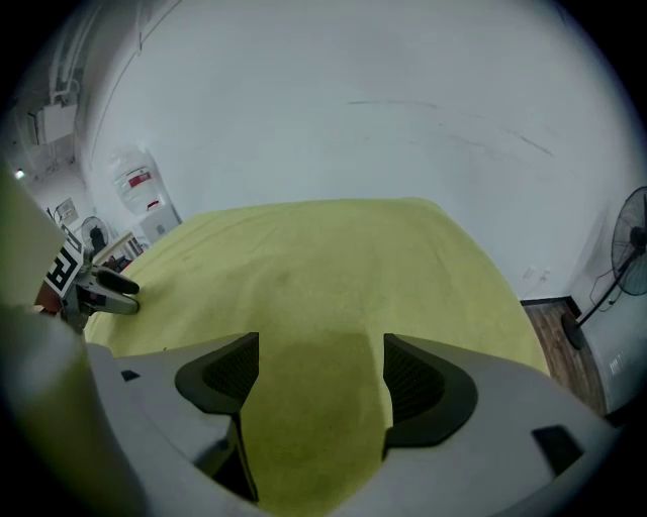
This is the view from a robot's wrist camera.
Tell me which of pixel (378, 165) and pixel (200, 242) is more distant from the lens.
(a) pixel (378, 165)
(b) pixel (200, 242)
a
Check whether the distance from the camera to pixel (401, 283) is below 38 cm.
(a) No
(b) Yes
b
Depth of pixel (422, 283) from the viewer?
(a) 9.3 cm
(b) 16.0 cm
b
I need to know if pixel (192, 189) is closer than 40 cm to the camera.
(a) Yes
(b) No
b
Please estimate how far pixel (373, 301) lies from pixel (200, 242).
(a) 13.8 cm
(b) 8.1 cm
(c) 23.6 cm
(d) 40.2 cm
d
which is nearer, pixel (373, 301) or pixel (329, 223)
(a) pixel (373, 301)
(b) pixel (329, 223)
a
